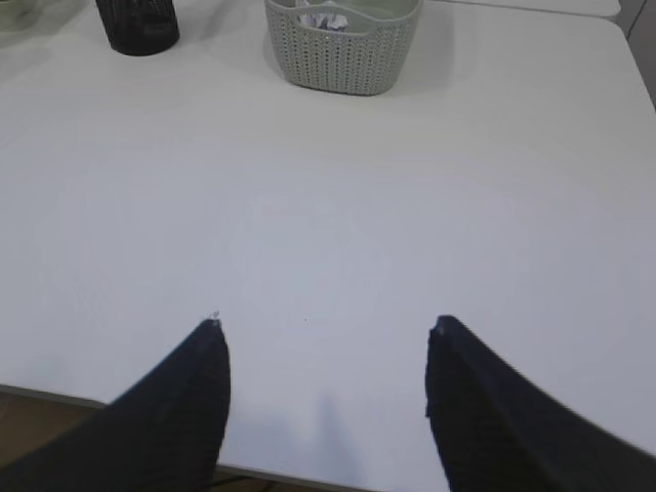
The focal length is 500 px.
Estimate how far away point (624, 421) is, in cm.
33.1
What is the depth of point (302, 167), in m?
0.466
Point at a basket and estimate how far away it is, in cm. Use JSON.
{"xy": [359, 60], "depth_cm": 49.1}
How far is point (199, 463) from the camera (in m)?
0.095
